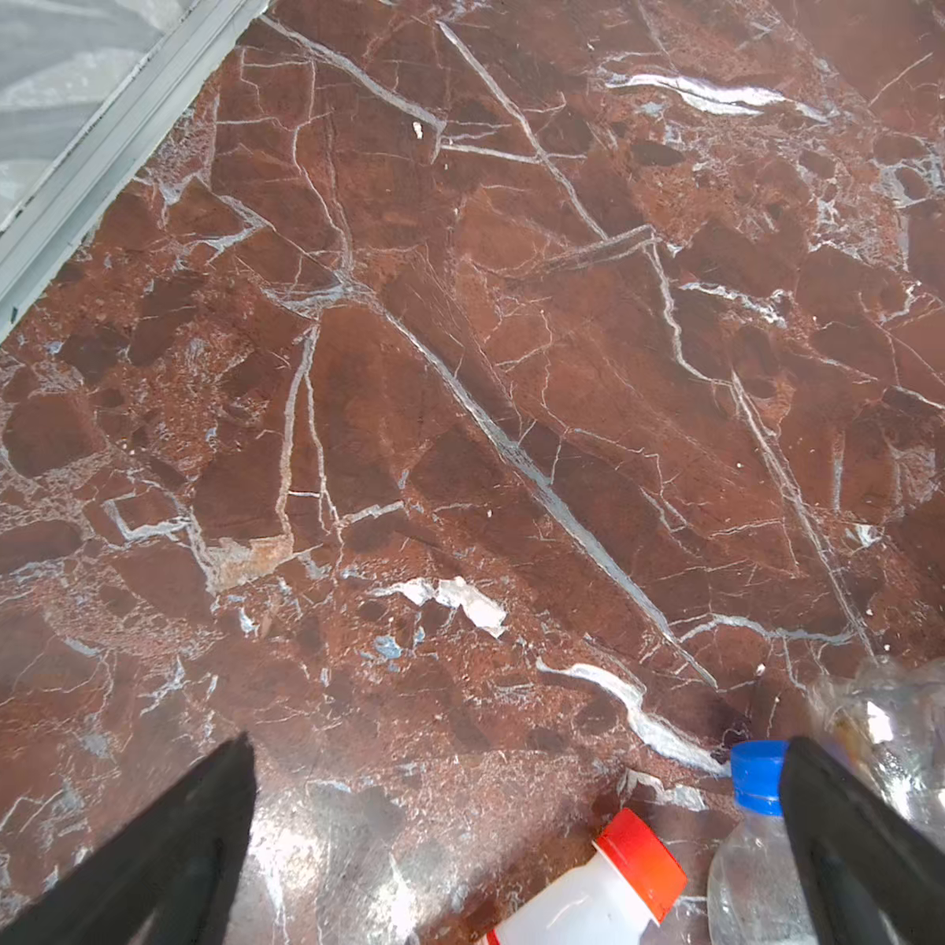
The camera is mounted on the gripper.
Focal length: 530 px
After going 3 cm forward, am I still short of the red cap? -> yes
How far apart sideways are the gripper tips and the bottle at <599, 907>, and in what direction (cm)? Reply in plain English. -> 3.0 cm right, approximately.
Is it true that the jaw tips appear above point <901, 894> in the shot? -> Yes.
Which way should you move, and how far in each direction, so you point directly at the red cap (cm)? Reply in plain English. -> Move 4.2 cm right and 10.7 cm down.
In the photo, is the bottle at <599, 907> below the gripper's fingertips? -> Yes.
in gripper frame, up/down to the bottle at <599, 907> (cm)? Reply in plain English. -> 11.6 cm down in the tool frame.
